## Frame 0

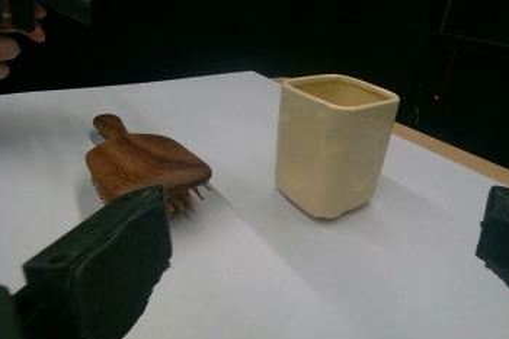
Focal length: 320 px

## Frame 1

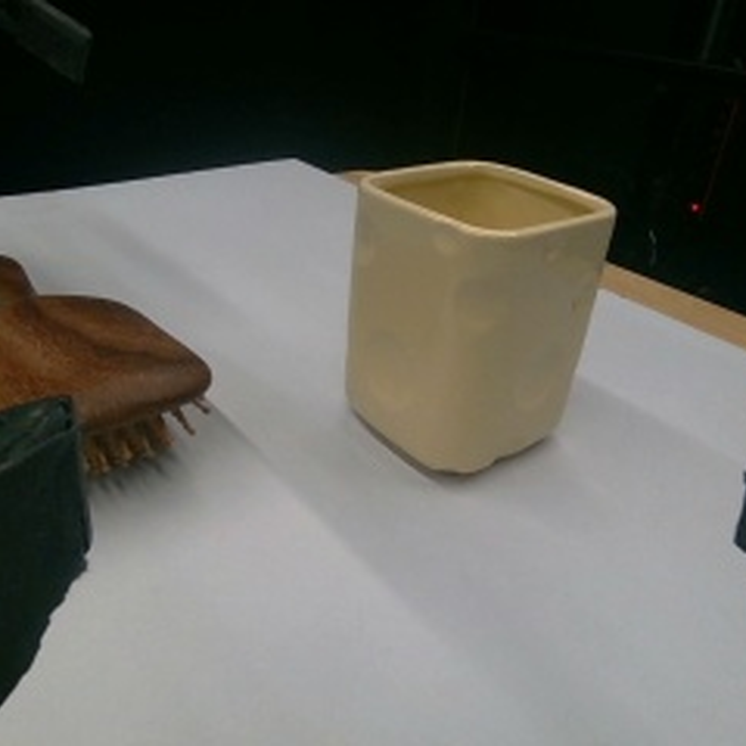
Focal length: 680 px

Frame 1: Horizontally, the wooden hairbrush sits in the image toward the left.
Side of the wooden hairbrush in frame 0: left.
